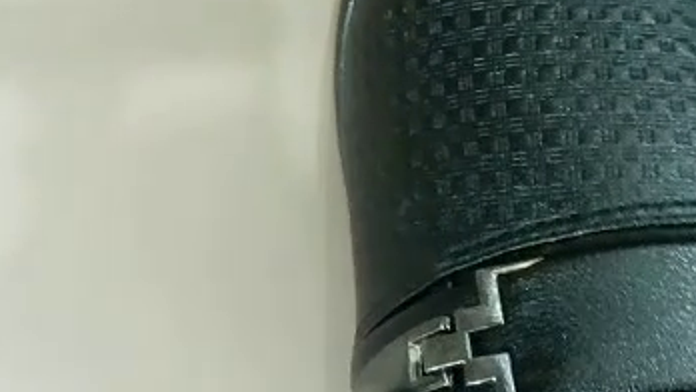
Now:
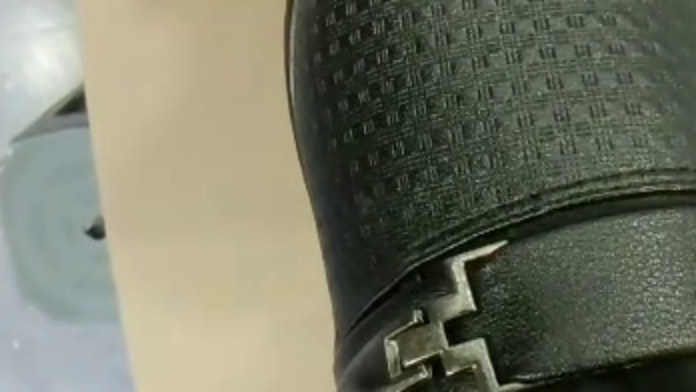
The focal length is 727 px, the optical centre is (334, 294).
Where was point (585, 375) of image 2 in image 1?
on the gripper
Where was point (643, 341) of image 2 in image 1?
moved
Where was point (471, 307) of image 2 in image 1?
moved
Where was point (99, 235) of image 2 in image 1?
out of view
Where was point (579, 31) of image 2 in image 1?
moved
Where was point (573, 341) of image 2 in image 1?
moved
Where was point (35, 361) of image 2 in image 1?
out of view
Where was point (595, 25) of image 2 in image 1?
moved
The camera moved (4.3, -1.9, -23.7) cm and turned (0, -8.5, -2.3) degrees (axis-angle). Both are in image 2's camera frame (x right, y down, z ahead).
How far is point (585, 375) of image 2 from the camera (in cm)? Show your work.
In image 1: it moves with the camera, so can't triangulate
Depth by eye ≈ 9.3 cm
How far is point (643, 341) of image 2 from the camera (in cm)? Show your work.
In image 1: it moved, so can't triangulate
Depth by eye ≈ 9.0 cm
